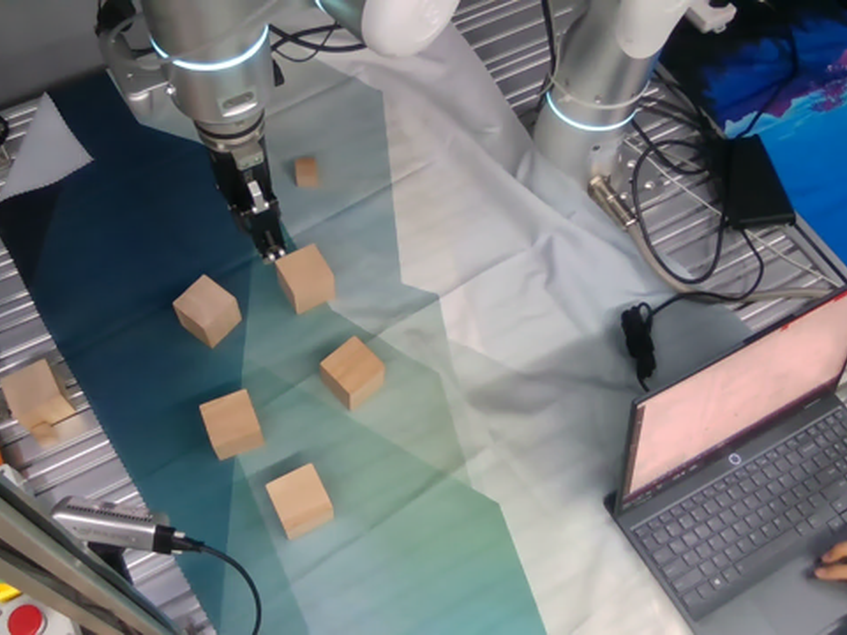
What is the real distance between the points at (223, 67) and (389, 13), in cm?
16.0
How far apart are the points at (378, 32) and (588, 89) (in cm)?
48.1
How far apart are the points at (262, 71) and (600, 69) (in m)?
0.467
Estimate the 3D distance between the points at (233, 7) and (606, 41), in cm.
50.1
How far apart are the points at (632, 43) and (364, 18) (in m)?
0.450
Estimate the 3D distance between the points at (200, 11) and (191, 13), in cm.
0.7
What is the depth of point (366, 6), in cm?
61.6
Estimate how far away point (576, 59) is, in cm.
100.4
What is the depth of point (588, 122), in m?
1.070
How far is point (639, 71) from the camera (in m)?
1.001
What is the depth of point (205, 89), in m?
0.702
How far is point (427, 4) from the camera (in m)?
0.627
